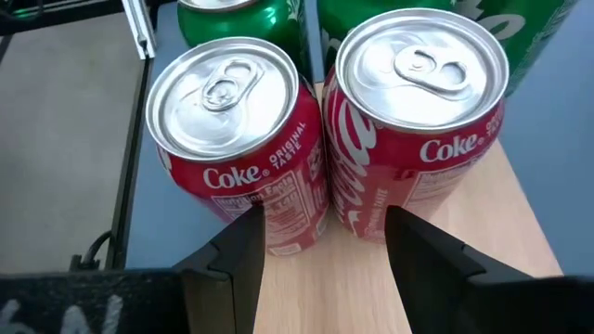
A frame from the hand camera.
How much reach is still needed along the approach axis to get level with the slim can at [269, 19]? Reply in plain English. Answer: 4.9 centimeters from the fingertips.
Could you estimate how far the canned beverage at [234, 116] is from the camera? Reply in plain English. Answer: The camera is 9.5 centimeters from the canned beverage at [234, 116].
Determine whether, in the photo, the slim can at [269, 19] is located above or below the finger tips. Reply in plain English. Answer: In the photo, the slim can at [269, 19] is above the finger tips.
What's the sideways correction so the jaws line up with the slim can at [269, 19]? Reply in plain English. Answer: About 2.5 centimeters left.
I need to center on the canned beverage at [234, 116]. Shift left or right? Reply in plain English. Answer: My answer: left.
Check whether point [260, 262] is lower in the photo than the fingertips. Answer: Yes.
